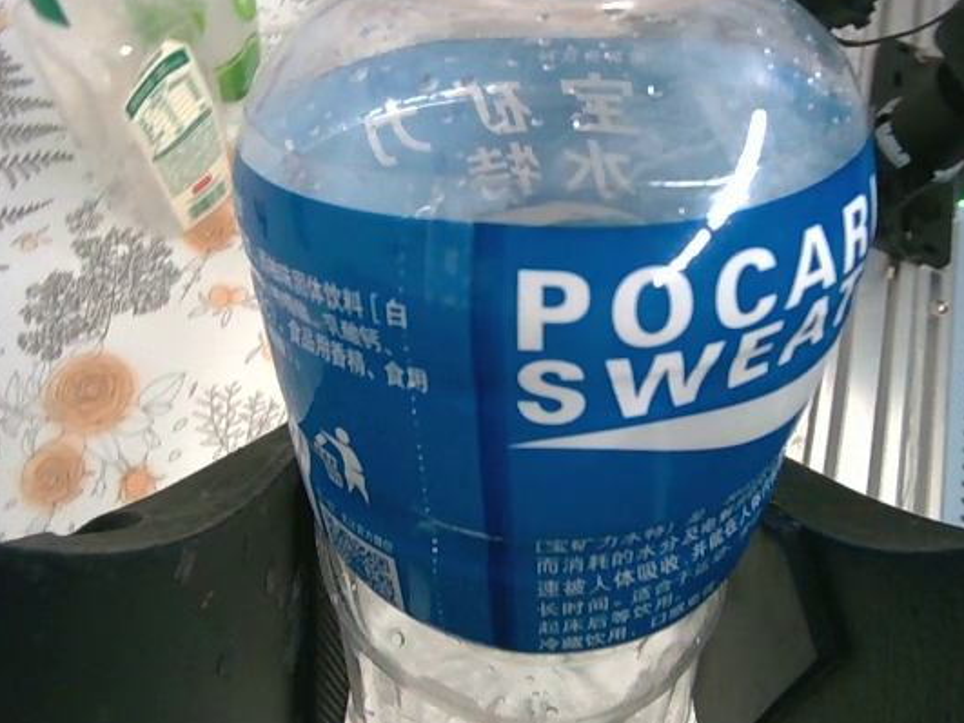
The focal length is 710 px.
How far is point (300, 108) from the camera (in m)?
0.063
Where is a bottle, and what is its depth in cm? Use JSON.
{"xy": [556, 198], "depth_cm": 5.3}
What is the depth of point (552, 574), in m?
0.067
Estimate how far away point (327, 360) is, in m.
0.061
